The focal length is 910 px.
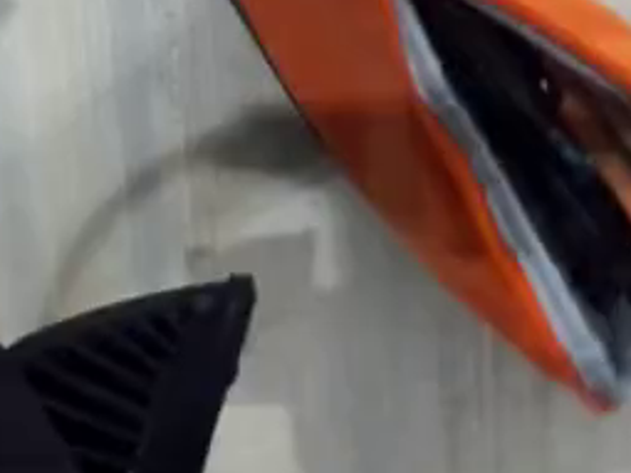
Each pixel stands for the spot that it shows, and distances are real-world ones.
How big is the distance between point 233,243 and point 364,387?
3.00 inches

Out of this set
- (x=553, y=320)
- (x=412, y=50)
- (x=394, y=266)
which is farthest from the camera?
(x=394, y=266)

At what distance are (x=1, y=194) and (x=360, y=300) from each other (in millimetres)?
139

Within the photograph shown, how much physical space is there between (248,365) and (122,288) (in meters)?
0.056

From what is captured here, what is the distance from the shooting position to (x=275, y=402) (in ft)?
1.194

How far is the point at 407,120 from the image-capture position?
263 millimetres

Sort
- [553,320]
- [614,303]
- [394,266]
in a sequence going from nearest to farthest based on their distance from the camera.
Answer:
[553,320] → [614,303] → [394,266]

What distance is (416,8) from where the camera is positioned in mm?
244

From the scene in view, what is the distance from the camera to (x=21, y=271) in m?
0.361

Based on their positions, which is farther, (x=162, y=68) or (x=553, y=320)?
(x=162, y=68)

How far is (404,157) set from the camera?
27.6 cm

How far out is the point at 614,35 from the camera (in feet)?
0.802

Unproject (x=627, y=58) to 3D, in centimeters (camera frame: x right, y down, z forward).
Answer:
(8.6, -5.0, 24.1)

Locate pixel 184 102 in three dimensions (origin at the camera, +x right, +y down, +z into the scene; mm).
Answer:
(-47, -50, 346)

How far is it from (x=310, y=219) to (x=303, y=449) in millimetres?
93

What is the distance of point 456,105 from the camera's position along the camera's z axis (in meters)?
0.252

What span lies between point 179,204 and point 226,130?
0.033 m

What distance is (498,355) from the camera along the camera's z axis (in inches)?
13.97

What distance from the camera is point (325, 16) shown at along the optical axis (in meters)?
0.269

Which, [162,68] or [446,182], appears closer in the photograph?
[446,182]

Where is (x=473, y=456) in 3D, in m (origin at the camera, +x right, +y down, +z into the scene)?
(0.064, 0.089, 0.363)

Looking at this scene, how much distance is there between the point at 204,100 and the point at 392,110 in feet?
0.333

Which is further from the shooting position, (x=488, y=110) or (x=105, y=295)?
(x=105, y=295)
